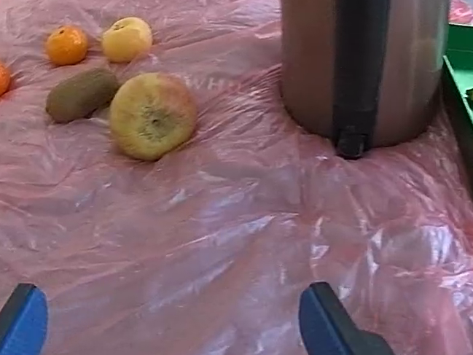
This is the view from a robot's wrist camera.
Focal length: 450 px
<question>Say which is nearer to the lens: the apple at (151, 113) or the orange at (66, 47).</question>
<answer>the apple</answer>
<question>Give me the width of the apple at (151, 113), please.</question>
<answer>approx. 7.0 centimetres</answer>
